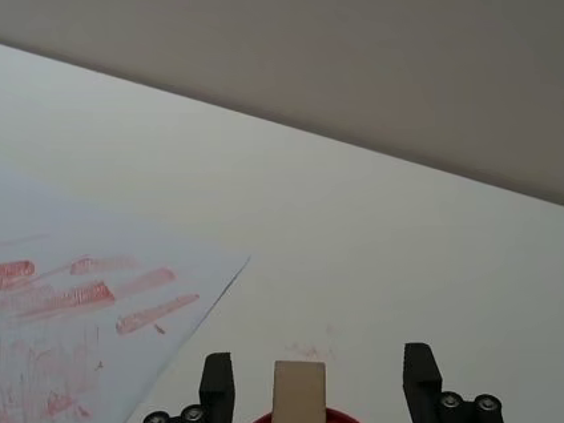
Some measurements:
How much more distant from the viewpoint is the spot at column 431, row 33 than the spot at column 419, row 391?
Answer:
Roughly 0.187 m
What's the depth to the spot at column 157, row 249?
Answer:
Roughly 0.291 m
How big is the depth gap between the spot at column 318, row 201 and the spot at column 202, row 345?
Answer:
Roughly 0.087 m
